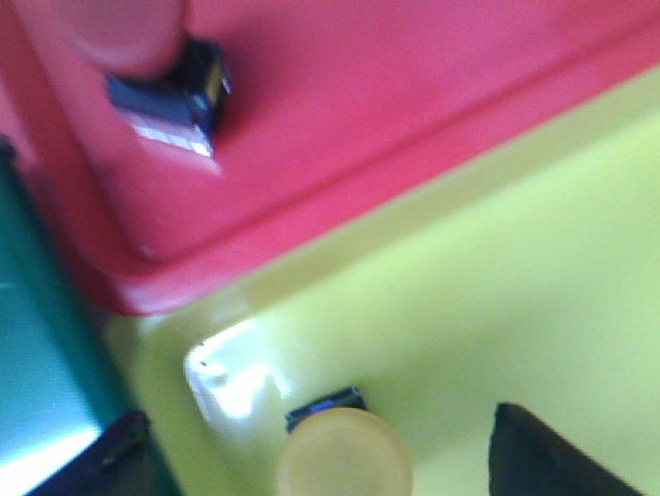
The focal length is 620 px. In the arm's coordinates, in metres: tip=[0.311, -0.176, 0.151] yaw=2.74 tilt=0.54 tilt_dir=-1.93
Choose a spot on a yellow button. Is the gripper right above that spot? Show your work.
Yellow button: at (343, 463)
Where the gripper would land: (339, 437)
Gap right in the picture: about 0.002 m
Gap up in the picture: about -0.007 m
Picture right, in the arm's axes = (cos(yaw), sin(yaw)) = (cos(2.74), sin(2.74)) = (-0.920, 0.391)
Picture up, in the arm's axes = (-sin(yaw), cos(yaw)) = (-0.391, -0.920)
Move = gap right * picture right + gap up * picture up = 0.002 * (-0.920, 0.391) + (-0.007) * (-0.391, -0.920) = (0.001, 0.007) m
New position = tip + move = (0.311, -0.176) + (0.001, 0.007) = (0.312, -0.169) m
Length of the move = sqrt(0.001^2 + 0.007^2) = 0.007 m
Lined up (within 0.02 m)? 0.007 < 0.02, so yes
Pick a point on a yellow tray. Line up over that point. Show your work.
Yellow tray: at (546, 279)
Where the gripper would land: (339, 437)
Gap right in the picture: about 0.086 m
Gap up in the picture: about 0.057 m
Picture right, in the arm's axes = (cos(yaw), sin(yaw)) = (cos(2.74), sin(2.74)) = (-0.920, 0.391)
Picture up, in the arm's axes = (-sin(yaw), cos(yaw)) = (-0.391, -0.920)
Move = gap right * picture right + gap up * picture up = 0.086 * (-0.920, 0.391) + 0.057 * (-0.391, -0.920) = (-0.101, -0.019) m
New position = tip + move = (0.311, -0.176) + (-0.101, -0.019) = (0.210, -0.195) m
Length of the move = sqrt((-0.101)^2 + (-0.019)^2) = 0.103 m
Already lined up (within 0.02 m)? 0.103 >= 0.02, so no
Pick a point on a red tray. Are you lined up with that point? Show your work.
Red tray: at (365, 97)
Where the gripper would land: (339, 437)
Gap right in the picture: about 0.015 m
Gap up in the picture: about 0.134 m
Picture right, in the arm's axes = (cos(yaw), sin(yaw)) = (cos(2.74), sin(2.74)) = (-0.920, 0.391)
Picture up, in the arm's axes = (-sin(yaw), cos(yaw)) = (-0.391, -0.920)
Move = gap right * picture right + gap up * picture up = 0.015 * (-0.920, 0.391) + 0.134 * (-0.391, -0.920) = (-0.066, -0.117) m
New position = tip + move = (0.311, -0.176) + (-0.066, -0.117) = (0.245, -0.293) m
Length of the move = sqrt((-0.066)^2 + (-0.117)^2) = 0.134 m
Lined up (within 0.02 m)? 0.134 >= 0.02, so no
